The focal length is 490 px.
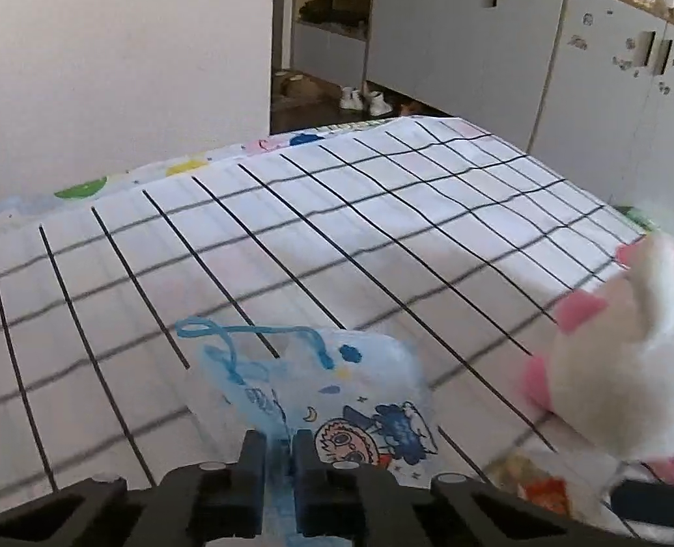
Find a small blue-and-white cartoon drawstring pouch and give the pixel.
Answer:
(335, 394)

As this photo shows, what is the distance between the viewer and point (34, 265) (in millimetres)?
245

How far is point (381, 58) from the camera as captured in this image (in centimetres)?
230.4

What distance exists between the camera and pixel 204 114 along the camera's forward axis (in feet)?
3.58

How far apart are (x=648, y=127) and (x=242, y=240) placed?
179.8 centimetres

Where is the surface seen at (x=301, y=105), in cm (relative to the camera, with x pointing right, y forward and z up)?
(-17.1, 247.9, 89.6)

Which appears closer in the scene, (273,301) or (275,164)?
(273,301)

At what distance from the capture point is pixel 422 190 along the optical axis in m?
0.36

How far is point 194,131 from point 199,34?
0.24 meters

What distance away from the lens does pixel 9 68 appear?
709 mm

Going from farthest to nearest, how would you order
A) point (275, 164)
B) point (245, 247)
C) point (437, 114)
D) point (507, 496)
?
point (437, 114) → point (275, 164) → point (245, 247) → point (507, 496)

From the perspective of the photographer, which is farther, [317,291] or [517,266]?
[517,266]

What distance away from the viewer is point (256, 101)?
1.17 metres

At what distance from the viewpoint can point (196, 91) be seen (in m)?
1.04

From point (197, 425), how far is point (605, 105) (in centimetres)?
191.5

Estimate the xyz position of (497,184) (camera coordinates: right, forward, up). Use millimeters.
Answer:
(134, 387, 75)

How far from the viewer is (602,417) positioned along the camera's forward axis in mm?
172

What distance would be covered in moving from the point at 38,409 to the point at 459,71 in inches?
86.25

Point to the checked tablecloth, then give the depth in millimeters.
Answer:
(22, 348), 199 millimeters
